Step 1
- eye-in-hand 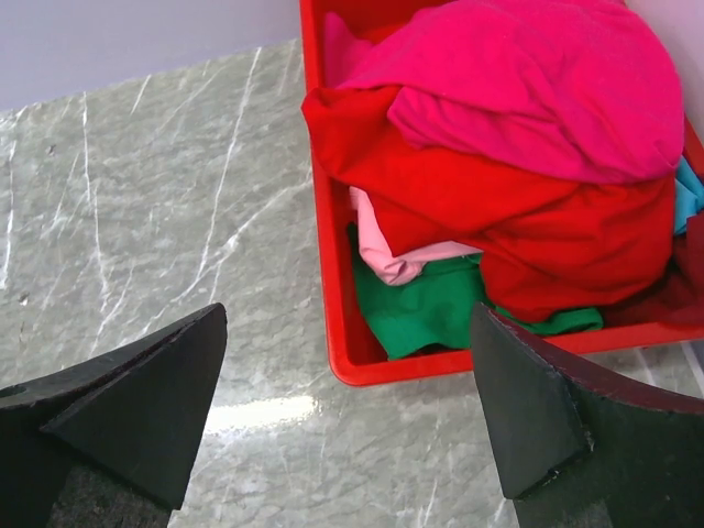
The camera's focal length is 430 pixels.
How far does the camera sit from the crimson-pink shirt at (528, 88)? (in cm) 30.3 centimeters
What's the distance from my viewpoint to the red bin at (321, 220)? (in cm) 34.2 centimeters
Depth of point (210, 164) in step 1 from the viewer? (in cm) 48.1 centimeters
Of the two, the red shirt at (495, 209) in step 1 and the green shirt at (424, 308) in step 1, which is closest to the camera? The red shirt
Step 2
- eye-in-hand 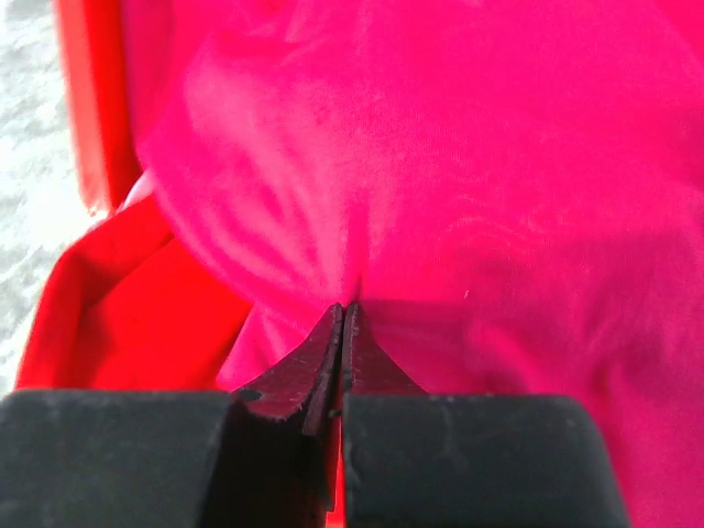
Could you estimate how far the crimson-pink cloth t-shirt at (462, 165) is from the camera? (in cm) 15.3 centimeters
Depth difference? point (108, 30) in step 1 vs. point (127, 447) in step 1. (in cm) 41.4 centimeters
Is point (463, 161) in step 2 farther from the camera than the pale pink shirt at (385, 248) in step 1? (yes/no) No
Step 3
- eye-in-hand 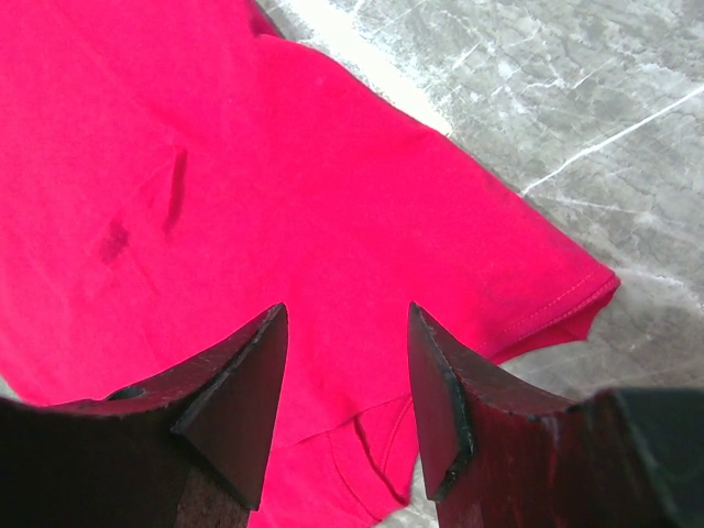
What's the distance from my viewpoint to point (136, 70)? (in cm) 27.4 centimeters
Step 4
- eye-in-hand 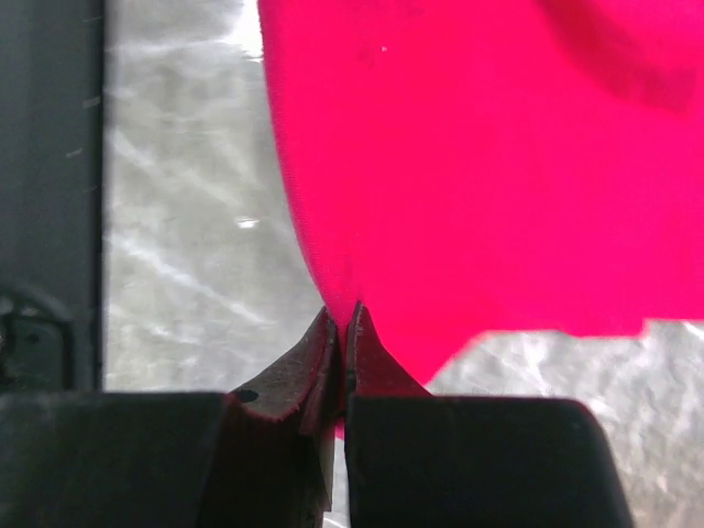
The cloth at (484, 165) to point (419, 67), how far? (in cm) 5.6 centimeters
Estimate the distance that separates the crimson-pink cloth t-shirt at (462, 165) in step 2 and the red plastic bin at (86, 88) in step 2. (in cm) 15.9 centimeters
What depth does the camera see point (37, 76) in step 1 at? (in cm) 54.1 centimeters
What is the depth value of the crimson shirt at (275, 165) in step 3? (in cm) 25.1 centimeters
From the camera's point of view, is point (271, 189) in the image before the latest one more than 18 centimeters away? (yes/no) Yes
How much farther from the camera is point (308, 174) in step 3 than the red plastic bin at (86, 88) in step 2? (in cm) 6.5 centimeters
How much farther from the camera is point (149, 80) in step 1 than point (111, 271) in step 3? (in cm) 24.8 centimeters
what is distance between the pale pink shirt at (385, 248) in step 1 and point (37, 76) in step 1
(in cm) 52.2 centimeters
